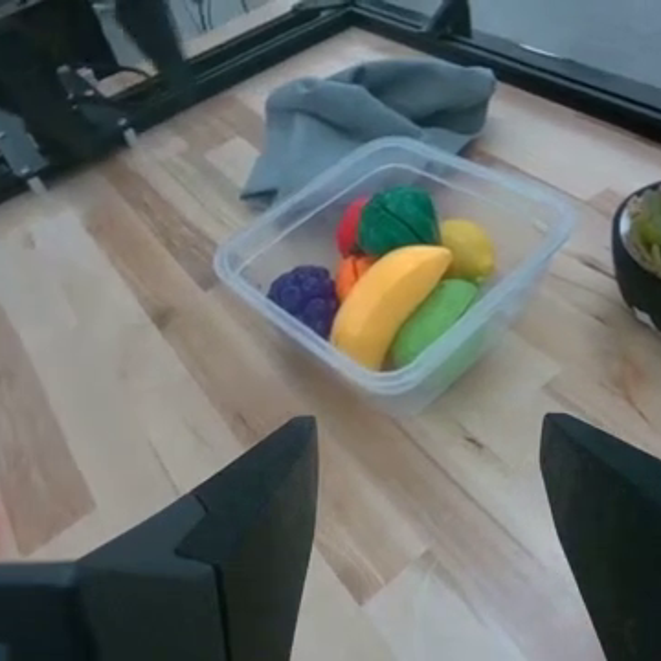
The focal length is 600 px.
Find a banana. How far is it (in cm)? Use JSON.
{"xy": [403, 276], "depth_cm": 32.9}
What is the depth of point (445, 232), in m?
0.387
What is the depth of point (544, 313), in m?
0.387
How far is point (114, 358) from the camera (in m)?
0.427
